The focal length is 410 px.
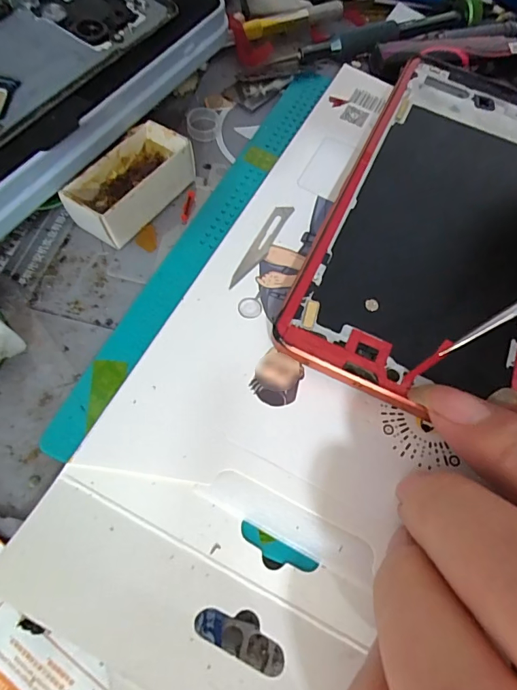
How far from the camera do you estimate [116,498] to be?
0.361 feet

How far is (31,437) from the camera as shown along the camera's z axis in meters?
0.123

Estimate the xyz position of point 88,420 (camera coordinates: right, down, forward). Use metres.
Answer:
(-0.050, 0.022, 0.120)

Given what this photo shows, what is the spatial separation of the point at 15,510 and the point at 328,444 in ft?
0.292

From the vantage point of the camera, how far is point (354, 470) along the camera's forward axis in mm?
116

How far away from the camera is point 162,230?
158mm

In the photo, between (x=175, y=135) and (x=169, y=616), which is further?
(x=175, y=135)

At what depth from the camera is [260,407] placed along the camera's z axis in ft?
0.403

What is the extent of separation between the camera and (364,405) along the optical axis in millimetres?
124

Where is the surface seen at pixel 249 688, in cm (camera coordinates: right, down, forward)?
(-0.2, 7.4, 8.8)

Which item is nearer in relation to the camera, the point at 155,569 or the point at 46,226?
the point at 155,569

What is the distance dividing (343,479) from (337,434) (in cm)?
1.2

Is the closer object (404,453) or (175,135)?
(404,453)

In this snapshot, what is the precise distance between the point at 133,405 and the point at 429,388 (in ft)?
0.275

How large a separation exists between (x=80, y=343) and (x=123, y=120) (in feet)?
0.269

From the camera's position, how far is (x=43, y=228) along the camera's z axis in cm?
15.6

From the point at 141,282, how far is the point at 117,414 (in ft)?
0.170

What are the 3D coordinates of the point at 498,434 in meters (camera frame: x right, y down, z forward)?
(0.055, 0.021, 0.095)

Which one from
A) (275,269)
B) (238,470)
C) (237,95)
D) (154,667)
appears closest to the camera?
(154,667)

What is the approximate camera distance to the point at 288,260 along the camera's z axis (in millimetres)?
145

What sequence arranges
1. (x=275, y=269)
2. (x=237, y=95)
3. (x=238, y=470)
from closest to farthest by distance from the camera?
(x=238, y=470)
(x=275, y=269)
(x=237, y=95)

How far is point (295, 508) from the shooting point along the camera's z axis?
111 millimetres

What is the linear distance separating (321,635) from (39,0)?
0.777ft
